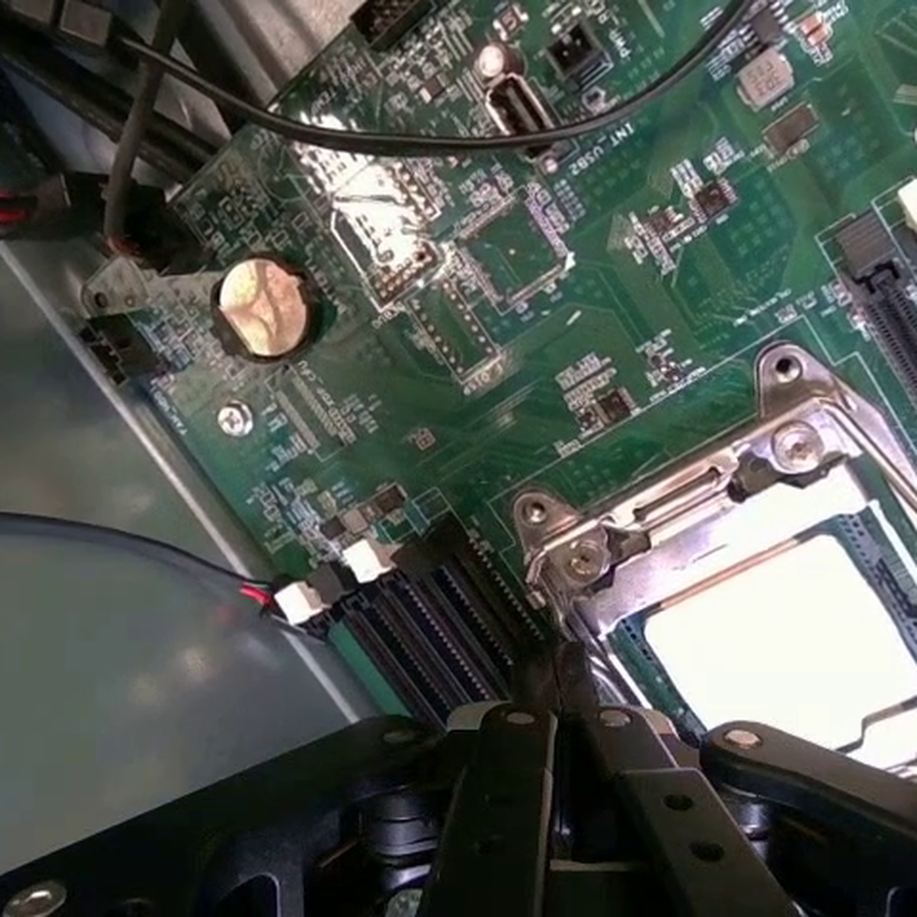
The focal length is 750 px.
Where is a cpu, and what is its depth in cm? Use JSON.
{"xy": [795, 639], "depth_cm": 14.6}
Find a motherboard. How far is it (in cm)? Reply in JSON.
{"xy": [457, 270], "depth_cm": 14.8}
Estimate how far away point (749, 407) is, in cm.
14.3
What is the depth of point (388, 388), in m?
0.160
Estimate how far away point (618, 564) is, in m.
0.152
